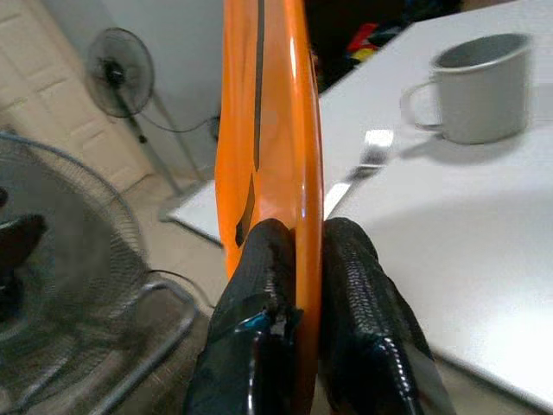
For my depth test, please say which of the plate at (x=265, y=111) and the fork at (x=368, y=150) is the farther object.
fork
the camera and the grey mug at (x=479, y=87) less than 100 mm apart?
nope
Does point (x=446, y=107) lie farther from the camera than point (x=480, y=324)?
yep
